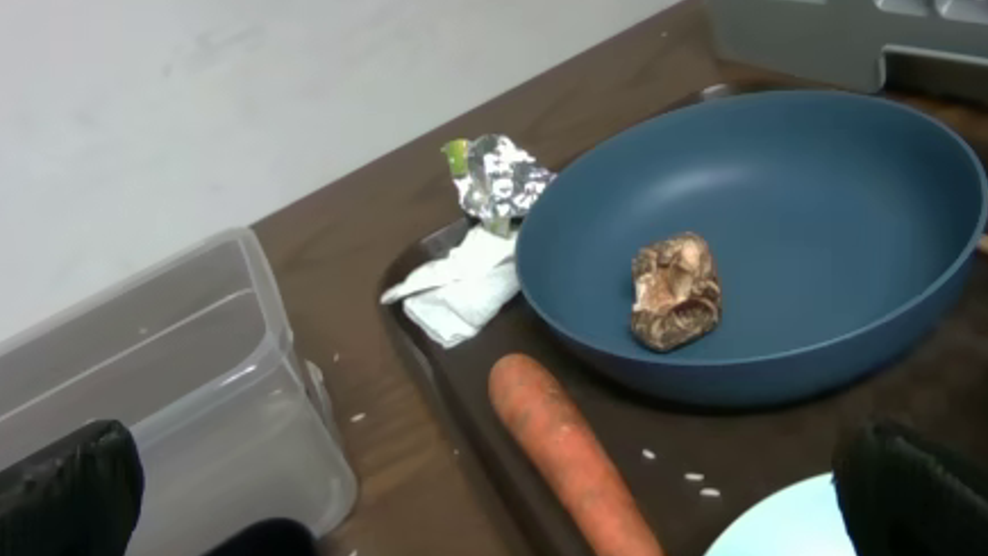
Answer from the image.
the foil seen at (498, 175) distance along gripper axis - 13.9 in
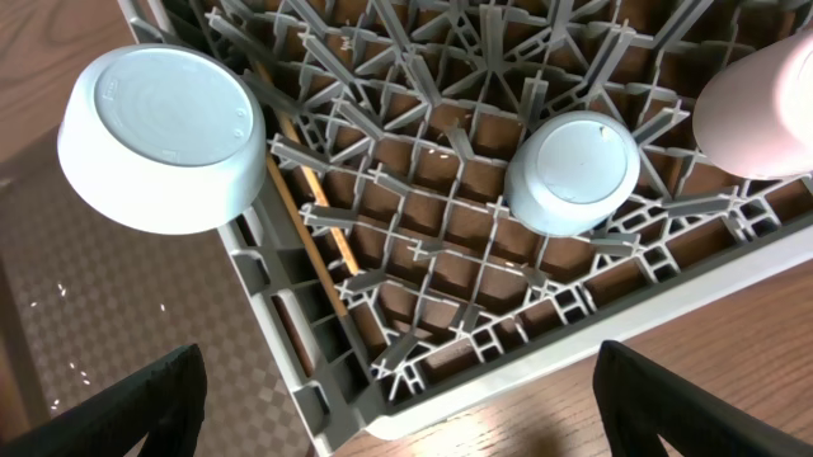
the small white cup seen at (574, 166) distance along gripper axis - 5.2 in
